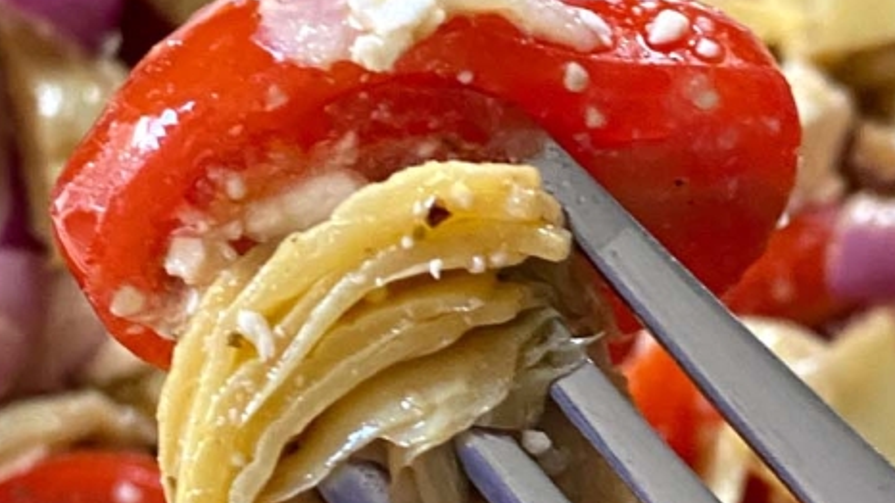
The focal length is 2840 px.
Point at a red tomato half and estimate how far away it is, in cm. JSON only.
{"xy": [433, 104], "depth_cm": 14.7}
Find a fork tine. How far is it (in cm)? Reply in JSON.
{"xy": [774, 407], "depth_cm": 14.3}
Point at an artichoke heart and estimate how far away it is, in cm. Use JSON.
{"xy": [383, 388], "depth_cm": 14.5}
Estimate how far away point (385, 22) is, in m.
0.142
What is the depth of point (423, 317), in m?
0.143
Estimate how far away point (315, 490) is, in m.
0.148
